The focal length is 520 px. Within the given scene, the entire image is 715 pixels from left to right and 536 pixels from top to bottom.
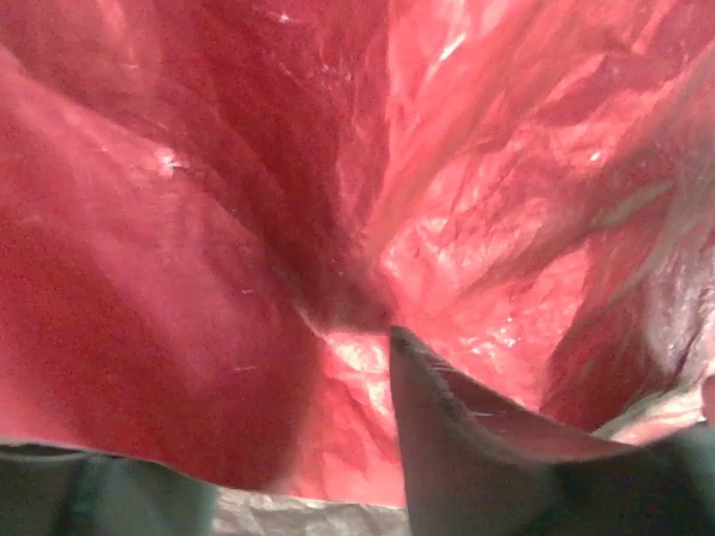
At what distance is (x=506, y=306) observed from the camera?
0.669 ft

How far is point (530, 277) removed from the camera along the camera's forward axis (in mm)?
203

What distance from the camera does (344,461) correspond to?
19.1 cm

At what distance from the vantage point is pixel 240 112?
13.5 centimetres

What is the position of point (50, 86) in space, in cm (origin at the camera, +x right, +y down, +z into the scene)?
(-7.3, -4.3, 11.6)

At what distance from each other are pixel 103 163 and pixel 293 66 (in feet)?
0.181

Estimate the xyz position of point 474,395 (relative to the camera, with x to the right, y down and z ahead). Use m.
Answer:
(0.021, 0.023, 0.095)

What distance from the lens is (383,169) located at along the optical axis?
15.5 centimetres

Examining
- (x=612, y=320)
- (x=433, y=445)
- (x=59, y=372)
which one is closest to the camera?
(x=433, y=445)

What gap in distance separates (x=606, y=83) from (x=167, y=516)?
0.185 metres

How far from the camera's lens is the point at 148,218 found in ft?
0.441

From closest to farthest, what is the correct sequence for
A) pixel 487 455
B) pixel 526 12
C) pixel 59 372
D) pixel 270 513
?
pixel 487 455, pixel 59 372, pixel 526 12, pixel 270 513

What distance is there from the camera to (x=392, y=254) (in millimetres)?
170

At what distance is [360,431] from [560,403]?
8.6 centimetres

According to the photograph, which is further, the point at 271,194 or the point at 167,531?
the point at 271,194

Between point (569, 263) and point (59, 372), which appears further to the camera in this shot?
point (569, 263)

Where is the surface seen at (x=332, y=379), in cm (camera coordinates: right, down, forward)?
(-0.9, 3.9, 18.0)

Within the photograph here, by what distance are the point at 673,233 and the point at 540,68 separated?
0.328 ft

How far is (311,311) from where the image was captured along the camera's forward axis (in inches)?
6.64

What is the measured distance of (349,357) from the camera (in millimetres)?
180

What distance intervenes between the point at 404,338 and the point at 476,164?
0.234 ft
